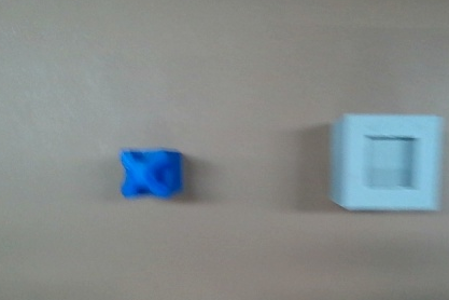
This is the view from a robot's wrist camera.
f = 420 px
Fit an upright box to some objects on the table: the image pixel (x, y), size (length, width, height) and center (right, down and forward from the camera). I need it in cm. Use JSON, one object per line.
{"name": "blue plastic cube", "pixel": [158, 173], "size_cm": [5.1, 4.4, 8.6], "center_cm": [-7.1, 2.4, 43.8]}
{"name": "light blue square block", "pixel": [379, 162], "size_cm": [9.6, 8.8, 7.8], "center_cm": [16.3, 1.2, 42.7]}

